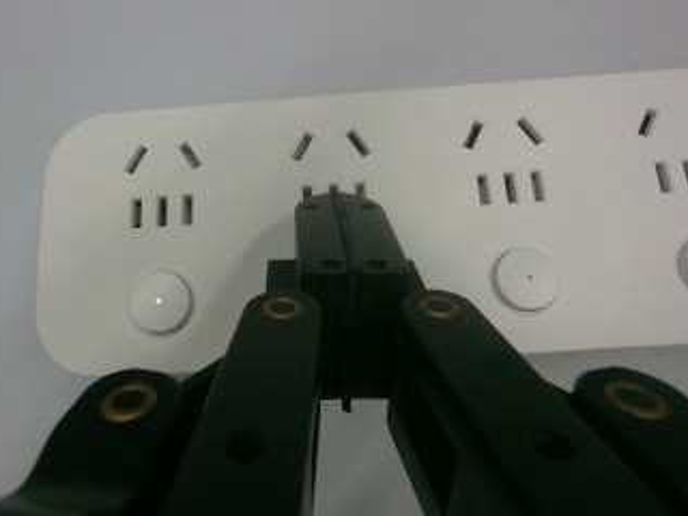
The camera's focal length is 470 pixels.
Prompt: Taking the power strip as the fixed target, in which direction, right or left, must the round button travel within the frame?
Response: right

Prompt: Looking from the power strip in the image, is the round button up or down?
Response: down

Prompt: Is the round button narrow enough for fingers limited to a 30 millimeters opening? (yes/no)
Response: yes

